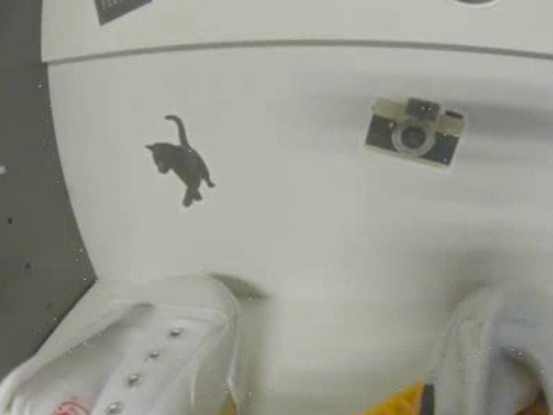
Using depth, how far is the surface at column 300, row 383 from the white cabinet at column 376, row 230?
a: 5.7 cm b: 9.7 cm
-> b
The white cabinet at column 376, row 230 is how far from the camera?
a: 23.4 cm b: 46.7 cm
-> a
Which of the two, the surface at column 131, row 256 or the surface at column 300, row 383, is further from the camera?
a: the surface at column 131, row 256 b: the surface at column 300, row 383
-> a
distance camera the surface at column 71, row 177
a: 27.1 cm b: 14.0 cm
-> a
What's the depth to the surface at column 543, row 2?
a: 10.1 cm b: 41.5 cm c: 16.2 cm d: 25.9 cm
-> c
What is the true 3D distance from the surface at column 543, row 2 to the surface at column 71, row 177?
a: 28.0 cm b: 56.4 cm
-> a
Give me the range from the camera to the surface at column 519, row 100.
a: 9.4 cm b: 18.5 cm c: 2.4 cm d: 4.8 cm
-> b
